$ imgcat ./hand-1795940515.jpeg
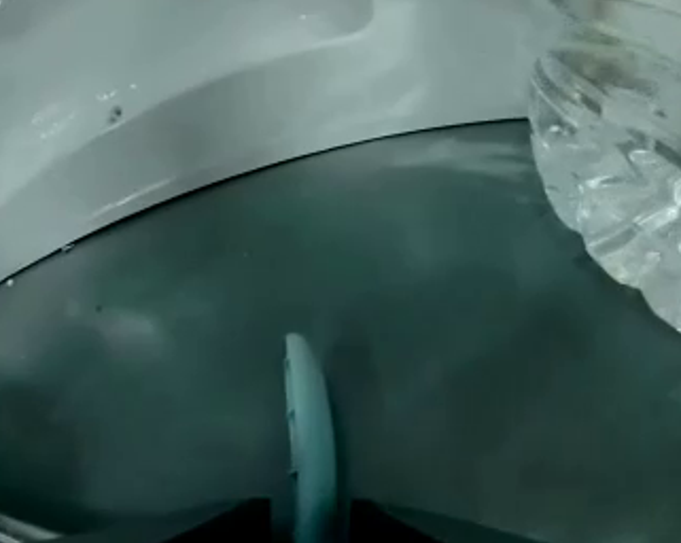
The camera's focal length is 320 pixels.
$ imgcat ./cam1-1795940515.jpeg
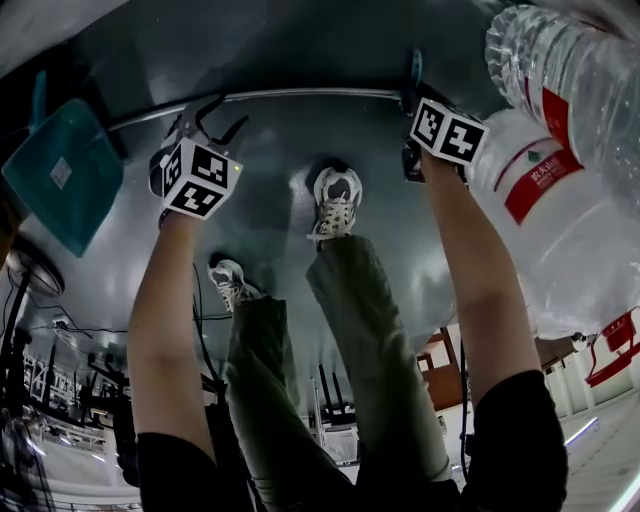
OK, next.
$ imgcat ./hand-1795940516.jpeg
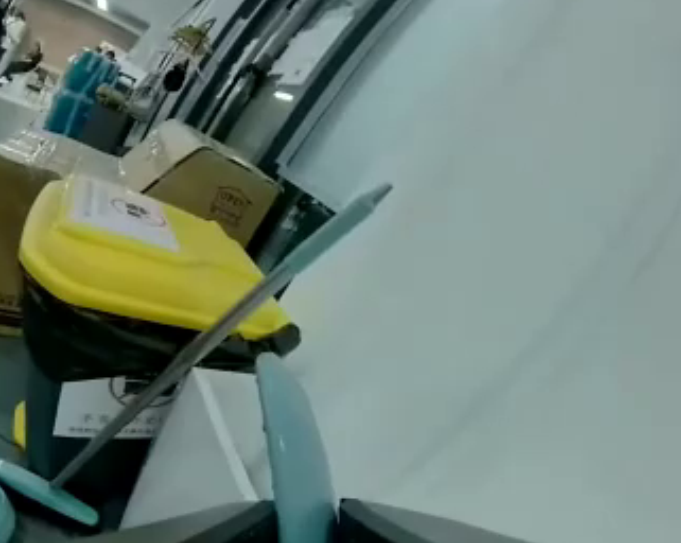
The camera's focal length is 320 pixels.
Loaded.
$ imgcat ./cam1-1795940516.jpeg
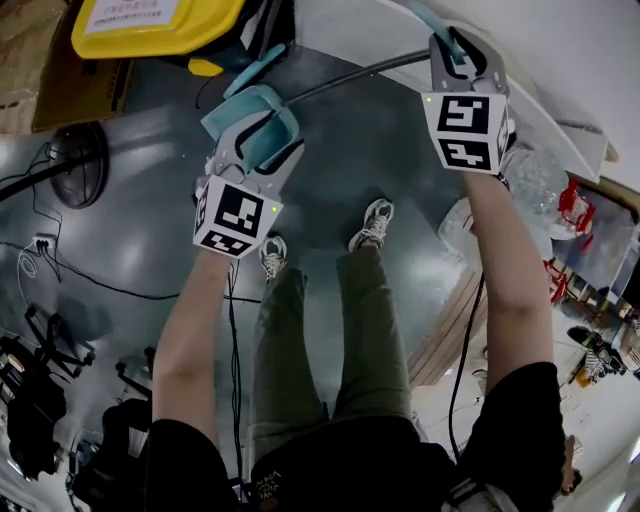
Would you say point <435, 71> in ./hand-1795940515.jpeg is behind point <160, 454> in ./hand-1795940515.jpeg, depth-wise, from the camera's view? Yes
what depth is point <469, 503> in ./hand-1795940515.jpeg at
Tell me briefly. 9.3 cm.
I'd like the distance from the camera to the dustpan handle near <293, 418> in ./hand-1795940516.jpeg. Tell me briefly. Estimated at 10.6 cm.
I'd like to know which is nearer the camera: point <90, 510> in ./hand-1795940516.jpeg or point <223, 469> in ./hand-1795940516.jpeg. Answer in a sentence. I'd say point <223, 469> in ./hand-1795940516.jpeg.
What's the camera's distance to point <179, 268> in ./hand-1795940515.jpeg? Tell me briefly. Roughly 21.8 cm.
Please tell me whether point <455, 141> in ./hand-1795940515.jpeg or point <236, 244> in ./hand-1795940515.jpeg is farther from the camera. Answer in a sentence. Point <455, 141> in ./hand-1795940515.jpeg is more distant.
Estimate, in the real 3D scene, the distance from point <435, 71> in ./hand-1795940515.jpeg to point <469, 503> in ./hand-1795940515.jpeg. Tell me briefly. Estimated: 27.7 cm.
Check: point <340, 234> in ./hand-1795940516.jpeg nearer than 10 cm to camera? No
